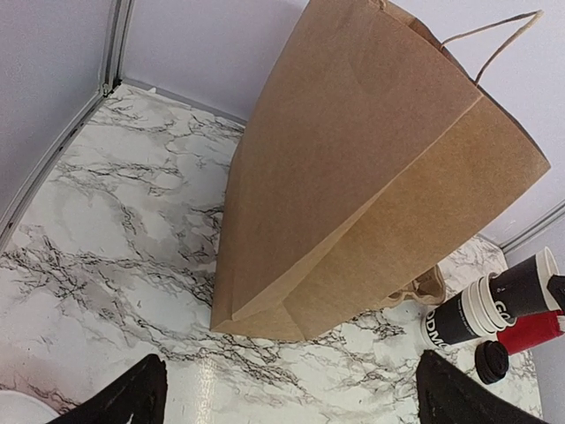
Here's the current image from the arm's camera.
**Question:** Shift needed to aim at the brown paper bag at (375,159), excluding any forward motion?
[A] right by 0.038m, then up by 0.057m
[B] right by 0.038m, then down by 0.057m
[C] left by 0.038m, then up by 0.057m
[D] left by 0.038m, then down by 0.057m
**Answer:** A

**Question:** Given the gripper's current pointing direction, how far ahead of the fingertips is the brown paper bag at (375,159)?
[A] 0.066m
[B] 0.041m
**Answer:** A

